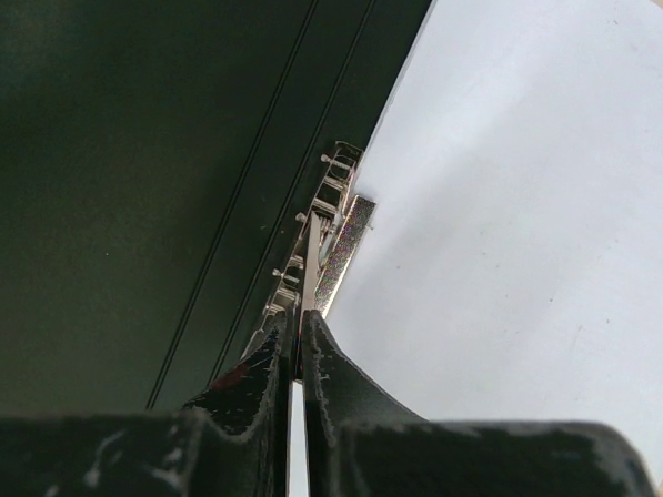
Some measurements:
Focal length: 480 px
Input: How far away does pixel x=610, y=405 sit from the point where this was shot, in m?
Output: Close to 0.243 meters.
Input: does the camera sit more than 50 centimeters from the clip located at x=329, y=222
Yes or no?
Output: no
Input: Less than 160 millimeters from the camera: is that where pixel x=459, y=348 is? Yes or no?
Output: no
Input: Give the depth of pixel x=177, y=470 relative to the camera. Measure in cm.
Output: Maybe 3.1 centimeters.
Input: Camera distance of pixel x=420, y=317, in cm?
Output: Somewhere near 21.1 centimeters.
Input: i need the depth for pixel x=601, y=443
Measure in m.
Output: Looks like 0.034 meters.
